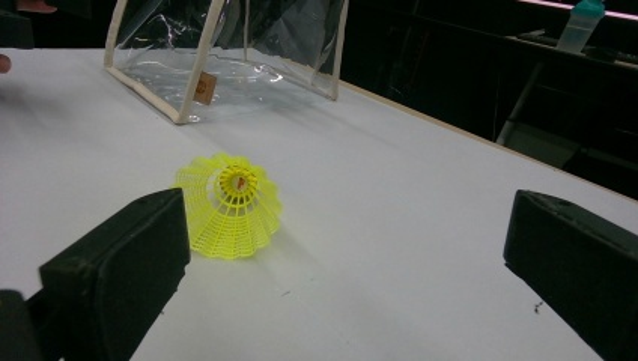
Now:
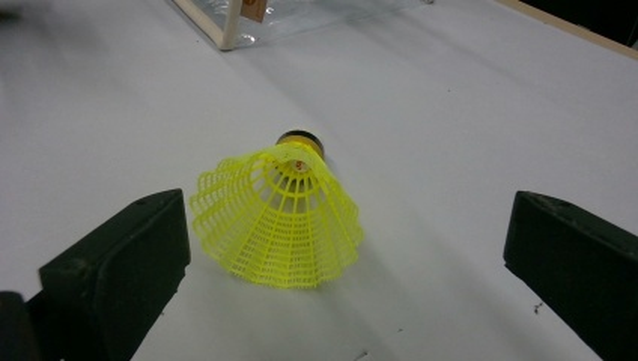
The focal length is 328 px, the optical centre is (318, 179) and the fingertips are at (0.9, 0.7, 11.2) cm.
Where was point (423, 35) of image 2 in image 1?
[328, 119]
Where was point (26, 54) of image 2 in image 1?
[11, 120]
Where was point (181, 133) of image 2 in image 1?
[146, 173]
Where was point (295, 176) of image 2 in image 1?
[236, 195]
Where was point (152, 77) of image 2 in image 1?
[120, 139]
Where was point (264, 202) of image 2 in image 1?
[214, 208]
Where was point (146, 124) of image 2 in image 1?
[117, 166]
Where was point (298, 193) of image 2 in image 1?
[239, 204]
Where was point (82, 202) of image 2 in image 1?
[67, 216]
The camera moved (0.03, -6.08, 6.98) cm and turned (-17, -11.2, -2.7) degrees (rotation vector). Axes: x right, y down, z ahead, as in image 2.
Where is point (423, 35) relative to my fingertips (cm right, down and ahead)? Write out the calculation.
In image 1: (328, 119)
Lens distortion: small
With the camera's turn undone = (328, 119) rotated by (17, 11.2, 2.7) degrees = (404, 8)
Shift in y = 8 − 35 = -27 px
Pixels from centre = 8 − 179 = -171 px
Depth = (focal length × move down − pixels from centre × move ahead) ÷ shift = (328 × (-6.08) − (-171) × 6.98) ÷ (-27) = (-1994.24 − (-1193.58)) ÷ (-27) = -800.66 ÷ (-27) = 29.7 cm
Right of the camera ≈ 9.6 cm
Down from the camera ≈ -13.2 cm
Offset = (right, down, depth) − fingertips = (9.6, -13.2, 29.7) − (0.9, 0.7, 11.2) = (8.7, -13.9, 18.5) cm
Between the fingers? no
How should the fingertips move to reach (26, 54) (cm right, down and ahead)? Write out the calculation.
In image 1: (11, 120)
Lens distortion: small
With the camera's turn undone = (11, 120) rotated by (17, 11.2, 2.7) degrees = (96, 15)
Shift in x = 96 − 26 = 70 px
Pixels from centre = 96 − 318 = -222 px
Depth = (focal length × move right − pixels from centre × move ahead) ÷ shift = (328 × 0.03 − (-222) × 6.98) ÷ 70 = (9.84 − (-1549.56)) ÷ 70 = 1559.4 ÷ 70 = 22.3 cm
Right of the camera ≈ -20.0 cm
Down from the camera ≈ -8.6 cm
Offset = (right, down, depth) − fingertips = (-20.0, -8.6, 22.3) − (0.9, 0.7, 11.2) = (-20.9, -9.3, 11.1) cm
Between the fingers? no
